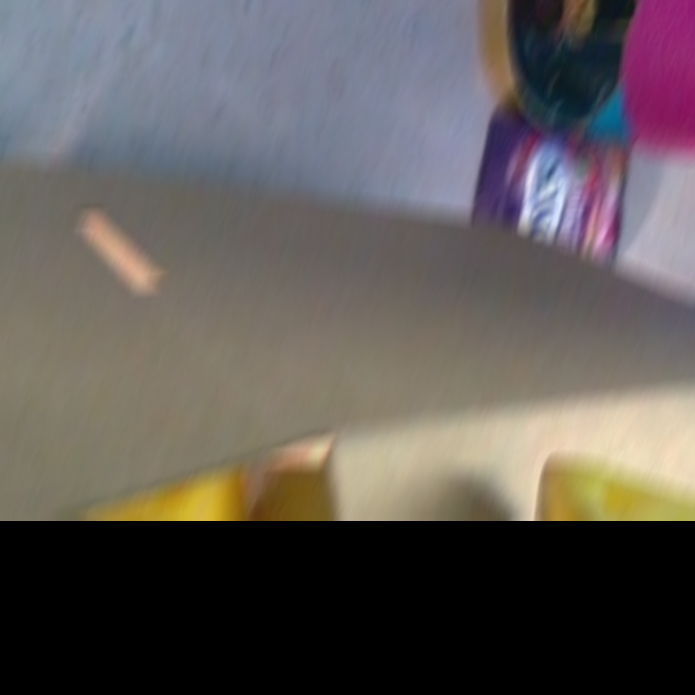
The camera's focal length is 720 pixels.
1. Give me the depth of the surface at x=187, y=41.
It's 0.323 m away.
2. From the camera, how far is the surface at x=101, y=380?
I'd say 0.089 m.
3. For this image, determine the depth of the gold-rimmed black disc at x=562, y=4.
Looks like 0.451 m.
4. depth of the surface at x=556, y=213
0.483 m.
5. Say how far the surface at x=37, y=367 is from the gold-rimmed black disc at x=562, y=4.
Best guess: 0.441 m.
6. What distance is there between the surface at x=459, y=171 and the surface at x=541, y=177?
~0.058 m
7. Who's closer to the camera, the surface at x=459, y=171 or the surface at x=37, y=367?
The surface at x=37, y=367 is closer to the camera.
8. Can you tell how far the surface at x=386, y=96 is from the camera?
The depth is 0.404 m.
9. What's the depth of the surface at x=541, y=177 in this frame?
That's 0.467 m.
